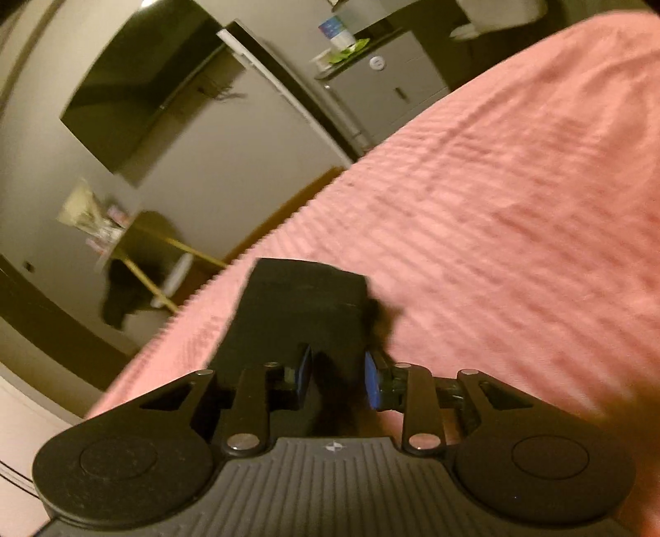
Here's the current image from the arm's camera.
the point at column 360, row 41 depth from viewpoint: 105.3 cm
farther from viewpoint the point at column 486, row 205 vs the point at column 403, row 82: The point at column 403, row 82
nearer item, the point at column 137, row 220 vs the point at column 212, row 335: The point at column 212, row 335
